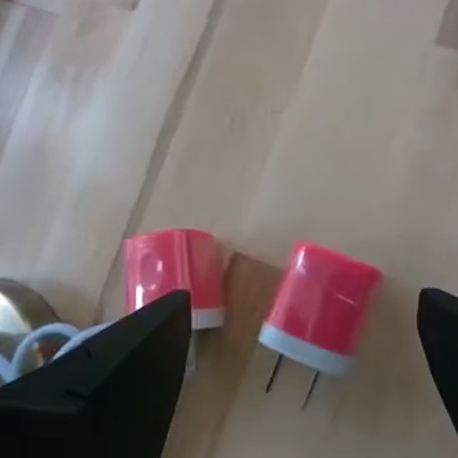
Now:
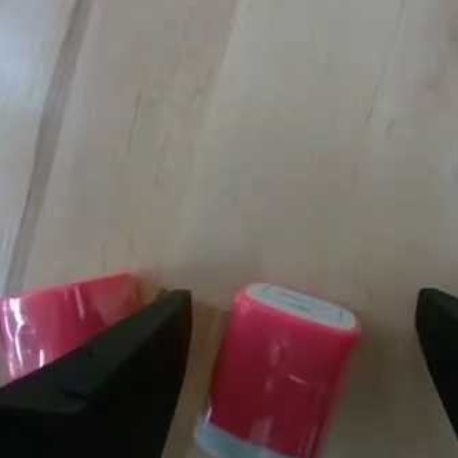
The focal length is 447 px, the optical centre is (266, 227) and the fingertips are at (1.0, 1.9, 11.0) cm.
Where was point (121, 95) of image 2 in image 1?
[220, 114]
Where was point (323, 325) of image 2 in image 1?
[359, 263]
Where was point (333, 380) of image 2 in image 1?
[363, 302]
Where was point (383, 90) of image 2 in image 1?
[407, 116]
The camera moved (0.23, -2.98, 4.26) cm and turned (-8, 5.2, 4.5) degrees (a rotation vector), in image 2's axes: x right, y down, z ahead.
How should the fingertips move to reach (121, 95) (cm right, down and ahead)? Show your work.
Same point in image 1: (220, 114)
Lens distortion: small
With the camera's turn undone = (220, 114) rotated by (8, -5.2, -4.5) degrees = (163, 48)
Shift in y = 48 − 95 = -47 px
Pixels from centre = 48 − 227 = -179 px
Depth = (focal length × move down − pixels from centre × move ahead) / shift = (447 × (-2.98) − (-179) × 4.26) / (-47) = (-1332.06 − (-762.54)) / (-47) = -569.52 / (-47) = 12.1 cm
Right of the camera = (x − centre x) × depth / focal length = (121 − 266) × 12.1 / 447 = -3.9 cm
Down from the camera = (y − centre y) × depth / focal length = (95 − 227) × 12.1 / 447 = -3.6 cm
Offset = (right, down, depth) − fingertips = (-3.9, -3.6, 12.1) − (1.0, 1.9, 11.0) = (-4.9, -5.5, 1.1) cm
Between the fingers? no
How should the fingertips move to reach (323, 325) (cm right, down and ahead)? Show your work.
Same point in image 1: (359, 263)
Lens distortion: small
With the camera's turn undone = (359, 263) rotated by (8, -5.2, -4.5) degrees = (317, 195)
Shift in y = 195 − 325 = -130 px
Pixels from centre = 195 − 227 = -32 px
Depth = (focal length × move down − pixels from centre × move ahead) / shift = (447 × (-2.98) − (-32) × 4.26) / (-130) = (-1332.06 − (-136.32)) / (-130) = -1195.74 / (-130) = 9.2 cm
Right of the camera = (x − centre x) × depth / focal length = (323 − 266) × 9.2 / 447 = 1.2 cm
Down from the camera = (y − centre y) × depth / focal length = (325 − 227) × 9.2 / 447 = 2.0 cm
Offset = (right, down, depth) − fingertips = (1.2, 2.0, 9.2) − (1.0, 1.9, 11.0) = (0.2, 0.1, -1.8) cm
Between the fingers? yes
